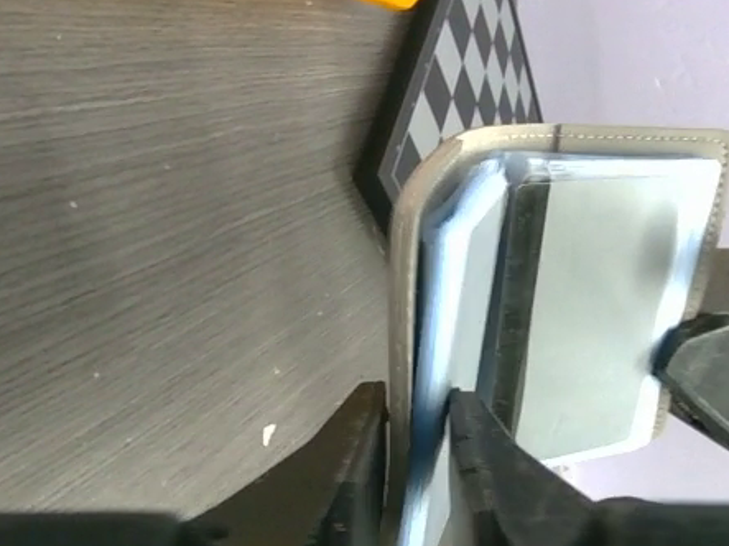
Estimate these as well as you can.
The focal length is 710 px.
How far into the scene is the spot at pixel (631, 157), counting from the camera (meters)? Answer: In camera coordinates, the spot at pixel (631, 157) has a depth of 0.185 meters.
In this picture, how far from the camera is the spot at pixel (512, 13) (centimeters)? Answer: The spot at pixel (512, 13) appears at a camera distance of 60.9 centimeters.
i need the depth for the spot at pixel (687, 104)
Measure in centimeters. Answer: The depth of the spot at pixel (687, 104) is 68.3 centimeters.
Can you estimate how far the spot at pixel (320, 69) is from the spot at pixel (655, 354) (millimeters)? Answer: A straight line from the spot at pixel (655, 354) to the spot at pixel (320, 69) would be 224 millimeters long.
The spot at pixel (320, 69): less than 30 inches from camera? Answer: yep
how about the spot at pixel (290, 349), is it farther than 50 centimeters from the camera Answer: nope
